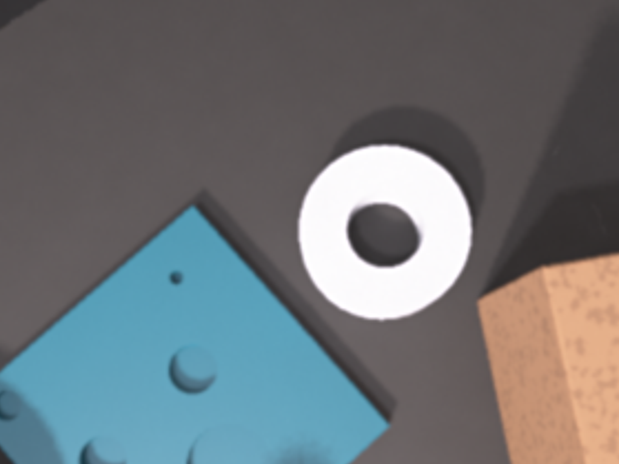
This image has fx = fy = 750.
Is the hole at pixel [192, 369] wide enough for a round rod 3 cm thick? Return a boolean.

False

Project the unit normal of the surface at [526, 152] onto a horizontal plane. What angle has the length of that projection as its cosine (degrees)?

90 deg.

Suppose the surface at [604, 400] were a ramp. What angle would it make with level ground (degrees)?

0 deg.

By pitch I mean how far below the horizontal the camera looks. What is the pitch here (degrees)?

79 deg.

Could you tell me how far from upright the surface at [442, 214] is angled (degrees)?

90 deg.

